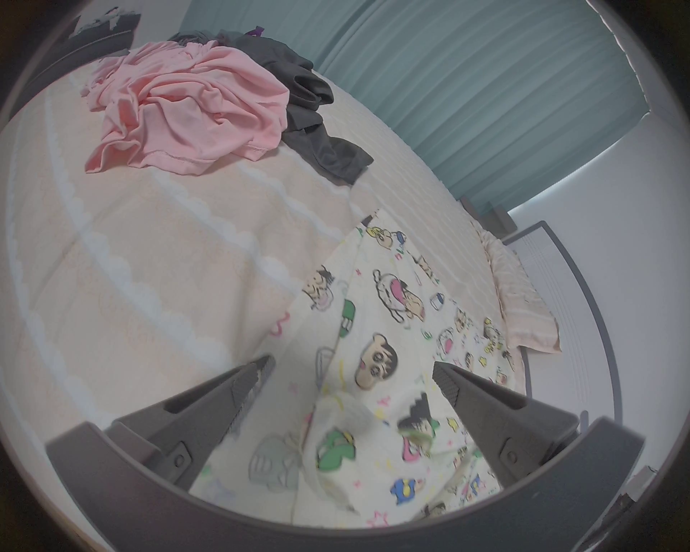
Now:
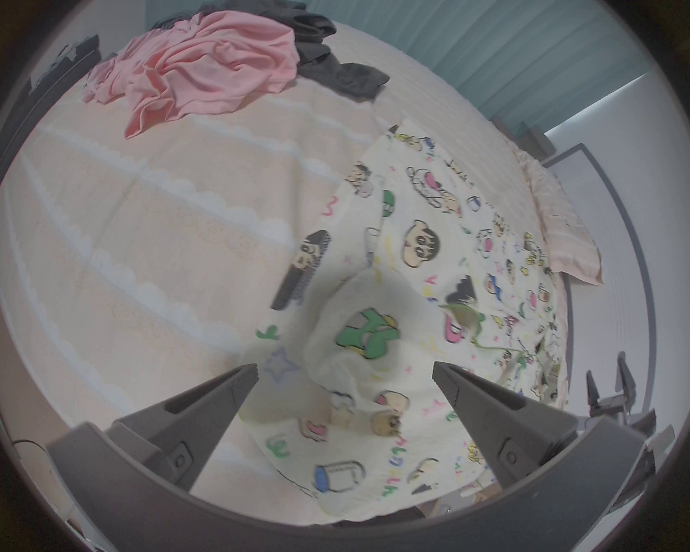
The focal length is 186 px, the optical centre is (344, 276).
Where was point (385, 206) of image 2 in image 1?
[344, 322]
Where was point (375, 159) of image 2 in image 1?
[342, 260]
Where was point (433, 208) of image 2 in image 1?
[395, 322]
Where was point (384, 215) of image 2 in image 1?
[341, 333]
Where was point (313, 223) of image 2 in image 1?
[257, 345]
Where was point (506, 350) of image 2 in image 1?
[461, 447]
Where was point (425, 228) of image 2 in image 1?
[384, 343]
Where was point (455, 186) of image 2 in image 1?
[420, 284]
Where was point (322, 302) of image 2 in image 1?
[260, 436]
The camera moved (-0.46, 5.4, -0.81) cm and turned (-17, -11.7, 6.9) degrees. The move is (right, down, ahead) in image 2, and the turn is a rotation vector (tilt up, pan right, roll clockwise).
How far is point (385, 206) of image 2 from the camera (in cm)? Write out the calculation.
In image 1: (344, 322)
Lens distortion: small
Without the rotation = (344, 322) rotated by (17, 11.7, -6.9) degrees = (384, 264)
Shift in y = 264 − 206 = 58 px
Pixels from centre = 264 − 276 = -12 px
Depth = (focal length × move down − pixels from centre × move ahead) ÷ shift = (186 × 5.4 − (-12) × (-0.81)) ÷ 58 = (1004.4 − 9.72) ÷ 58 = 994.68 ÷ 58 = 17.1 cm
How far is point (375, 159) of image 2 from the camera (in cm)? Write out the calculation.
In image 1: (342, 260)
Lens distortion: too large to triangulate
Depth by eye ≈ 17.5 cm
